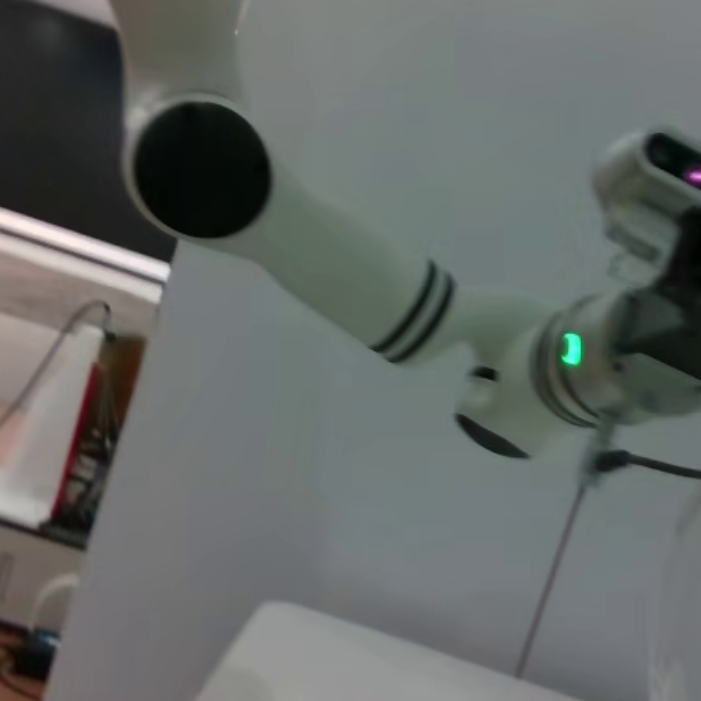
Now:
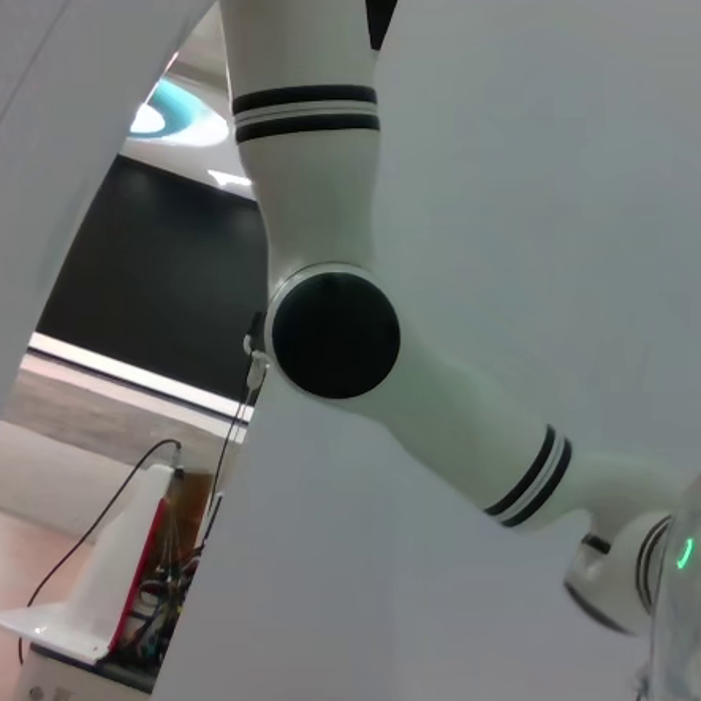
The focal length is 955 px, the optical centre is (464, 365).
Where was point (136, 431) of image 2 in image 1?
[67, 297]
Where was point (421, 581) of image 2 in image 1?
[353, 435]
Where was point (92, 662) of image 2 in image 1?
[35, 526]
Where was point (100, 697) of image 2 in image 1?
[46, 558]
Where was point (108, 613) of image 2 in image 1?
[46, 477]
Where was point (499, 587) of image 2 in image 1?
[430, 439]
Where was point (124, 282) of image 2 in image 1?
[40, 140]
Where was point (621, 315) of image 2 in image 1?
[549, 163]
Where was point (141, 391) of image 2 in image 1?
[68, 256]
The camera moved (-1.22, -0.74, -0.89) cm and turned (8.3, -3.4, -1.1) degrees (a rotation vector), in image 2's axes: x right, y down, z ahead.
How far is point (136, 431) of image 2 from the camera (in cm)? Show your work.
Same point in image 1: (67, 297)
Lens distortion: small
Corrected for the turn = (67, 297) rotated by (-8.3, 3.4, 1.1) degrees = (132, 429)
Disparity in x = 132 - 136 = -4 px, too small to triangulate
Estimated depth ≈ 410.0 cm
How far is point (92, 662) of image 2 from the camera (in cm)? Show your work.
Same point in image 1: (35, 526)
Lens distortion: small
Corrected for the turn = (35, 526) rotated by (-8.3, 3.4, 1.1) degrees = (84, 659)
Disparity in x = 84 - 92 = -8 px, too small to triangulate
Estimated depth ≈ 185.0 cm
